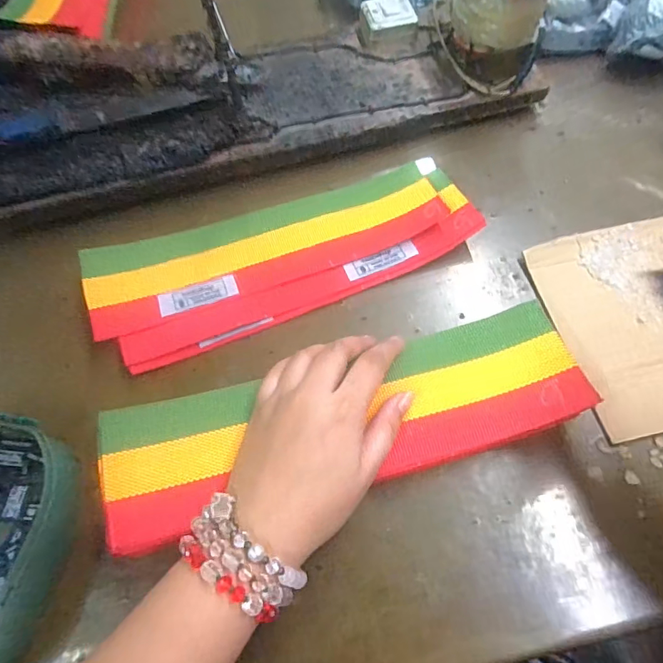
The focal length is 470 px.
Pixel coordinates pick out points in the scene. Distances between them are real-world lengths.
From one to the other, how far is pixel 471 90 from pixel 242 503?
15.69 inches

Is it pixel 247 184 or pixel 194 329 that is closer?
pixel 194 329

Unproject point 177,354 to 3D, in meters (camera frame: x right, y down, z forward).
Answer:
(-0.115, 0.017, 0.356)

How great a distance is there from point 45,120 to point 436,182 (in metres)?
0.33

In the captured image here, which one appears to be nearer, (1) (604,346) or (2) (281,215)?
(1) (604,346)

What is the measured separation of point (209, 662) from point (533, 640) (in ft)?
0.58

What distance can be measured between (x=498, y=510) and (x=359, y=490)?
101 millimetres

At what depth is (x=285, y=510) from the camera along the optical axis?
23.7 cm

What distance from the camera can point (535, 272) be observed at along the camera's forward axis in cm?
37.0

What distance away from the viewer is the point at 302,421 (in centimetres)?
25.5

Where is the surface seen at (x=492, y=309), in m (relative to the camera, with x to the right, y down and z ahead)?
(0.122, -0.017, 0.359)

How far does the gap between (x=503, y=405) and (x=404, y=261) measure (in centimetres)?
14.0

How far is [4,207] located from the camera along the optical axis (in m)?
0.40

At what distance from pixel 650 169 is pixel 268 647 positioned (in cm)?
48.4

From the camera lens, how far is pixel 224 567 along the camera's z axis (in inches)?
8.85

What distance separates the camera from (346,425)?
25.5 cm

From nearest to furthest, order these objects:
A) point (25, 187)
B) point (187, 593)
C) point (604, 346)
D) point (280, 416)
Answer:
point (187, 593) → point (280, 416) → point (604, 346) → point (25, 187)

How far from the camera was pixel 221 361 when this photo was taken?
35.6cm

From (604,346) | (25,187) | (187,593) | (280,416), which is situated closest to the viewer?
(187,593)

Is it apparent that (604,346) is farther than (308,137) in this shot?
No

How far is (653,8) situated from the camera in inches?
16.74

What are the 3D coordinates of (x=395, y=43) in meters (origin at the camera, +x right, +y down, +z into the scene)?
(0.062, -0.280, 0.460)

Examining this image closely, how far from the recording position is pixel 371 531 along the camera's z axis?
29.6 centimetres
